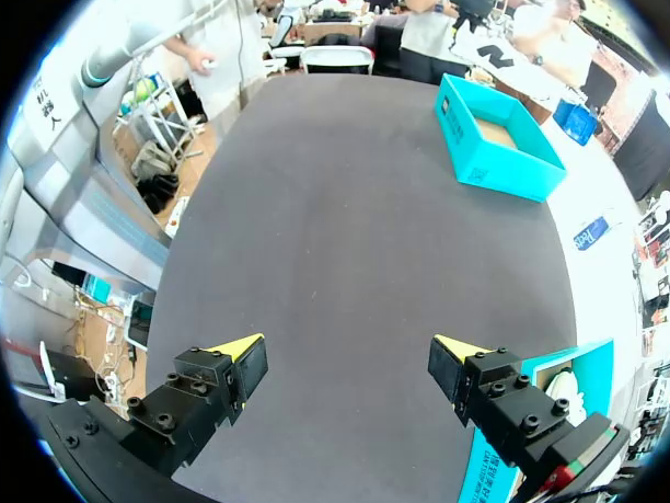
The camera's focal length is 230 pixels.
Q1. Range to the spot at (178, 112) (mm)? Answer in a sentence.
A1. From the lens, the spot at (178, 112) is about 1512 millimetres away.

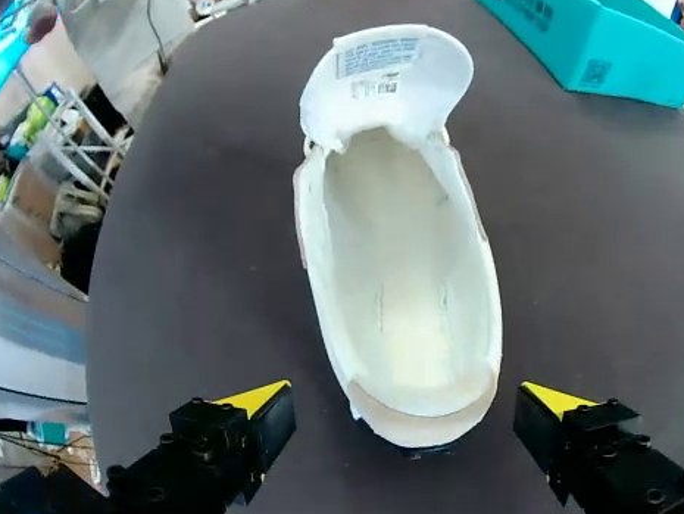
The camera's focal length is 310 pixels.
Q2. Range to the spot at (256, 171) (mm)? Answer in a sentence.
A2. From the lens, the spot at (256, 171) is about 300 millimetres away.

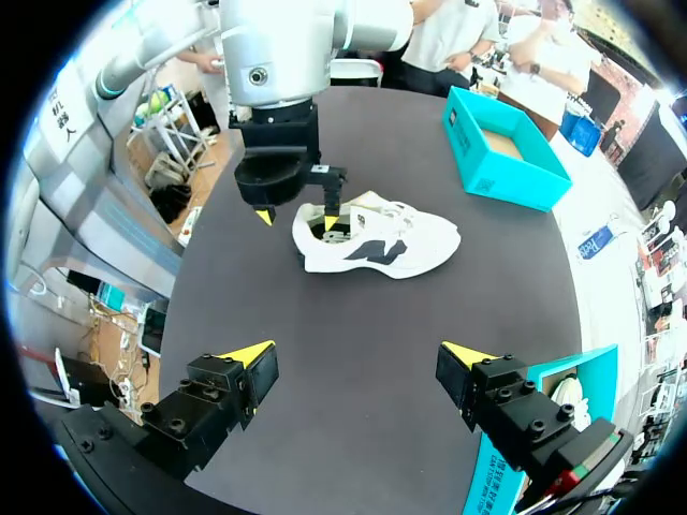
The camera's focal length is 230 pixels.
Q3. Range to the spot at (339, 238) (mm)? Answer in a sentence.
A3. From the lens, the spot at (339, 238) is about 378 millimetres away.

